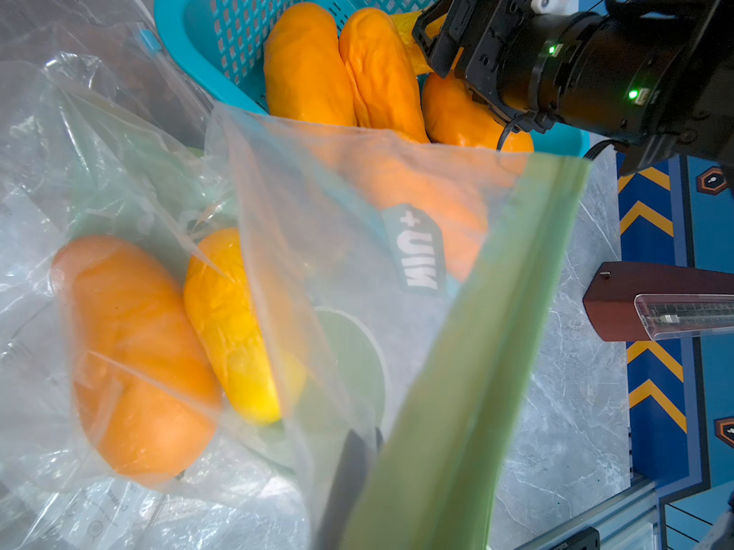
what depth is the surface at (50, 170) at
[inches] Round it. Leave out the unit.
8
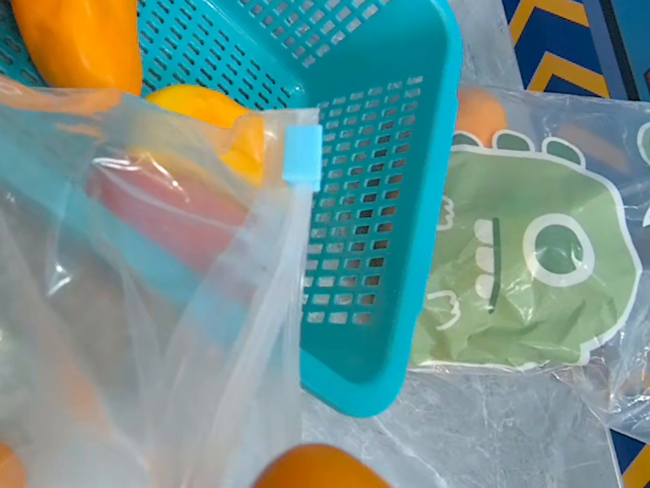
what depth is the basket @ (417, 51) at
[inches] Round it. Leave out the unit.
16
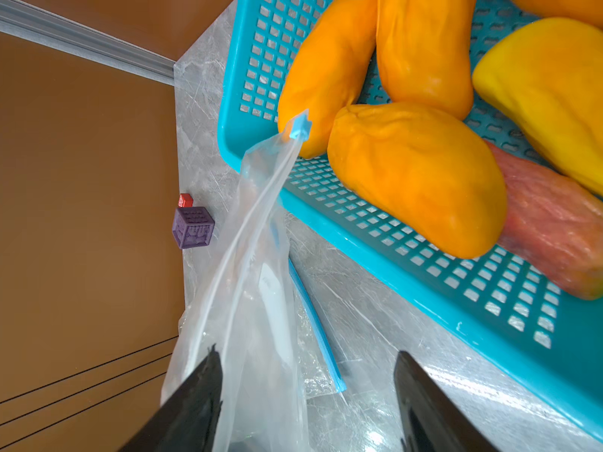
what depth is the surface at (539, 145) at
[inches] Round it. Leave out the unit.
6
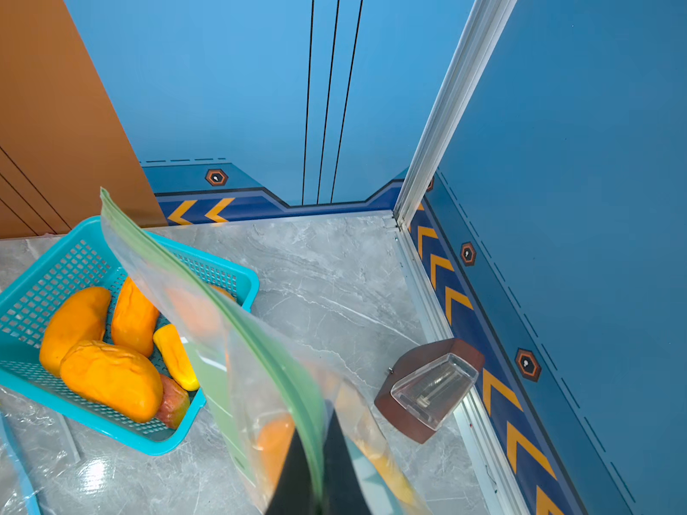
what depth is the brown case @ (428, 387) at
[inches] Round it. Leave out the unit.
16
